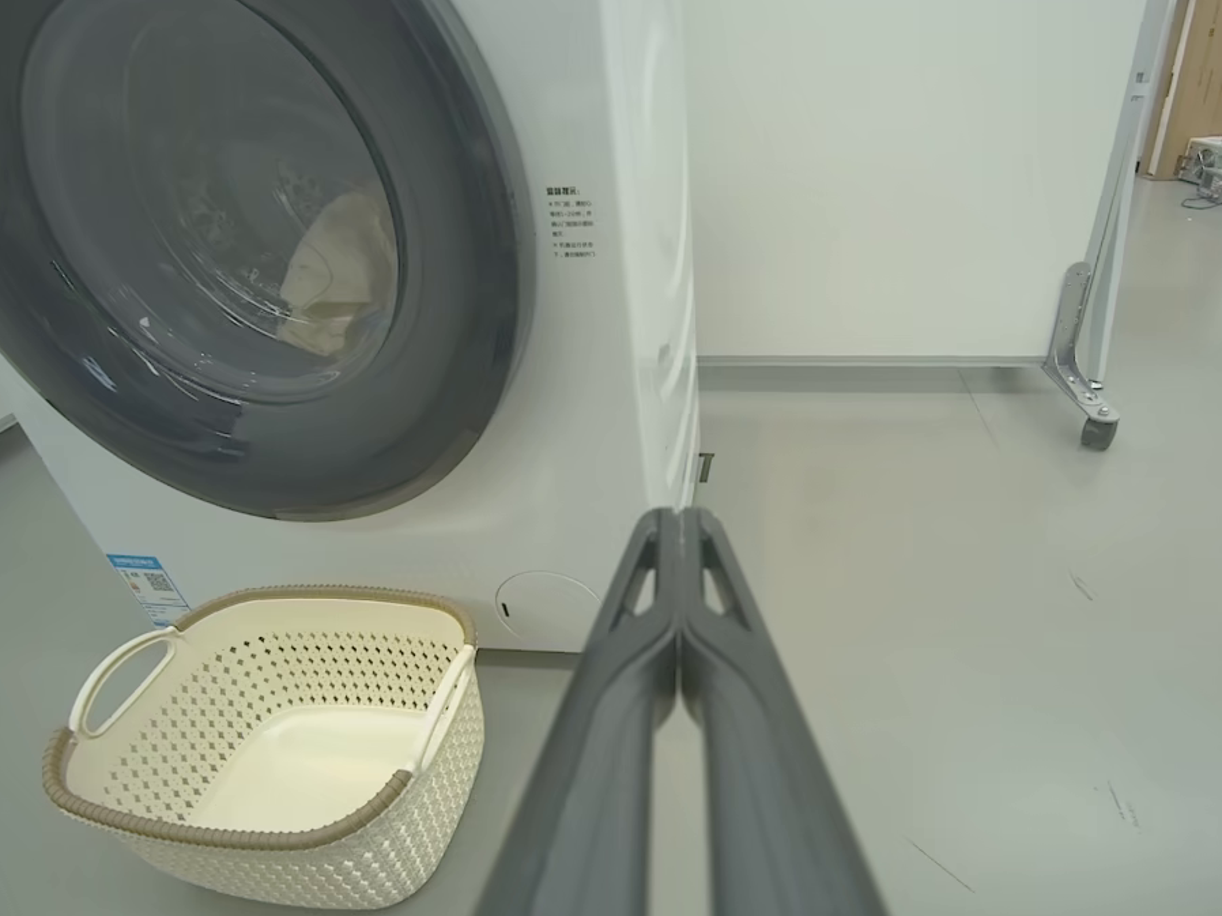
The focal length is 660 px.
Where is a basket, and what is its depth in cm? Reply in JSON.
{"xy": [274, 772], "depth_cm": 58.1}
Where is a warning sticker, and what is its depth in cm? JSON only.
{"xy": [140, 568], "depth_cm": 64.6}
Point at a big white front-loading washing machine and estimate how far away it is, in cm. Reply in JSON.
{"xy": [189, 170], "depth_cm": 50.3}
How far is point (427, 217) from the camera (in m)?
0.410
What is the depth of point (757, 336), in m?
1.049
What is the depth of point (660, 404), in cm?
55.6
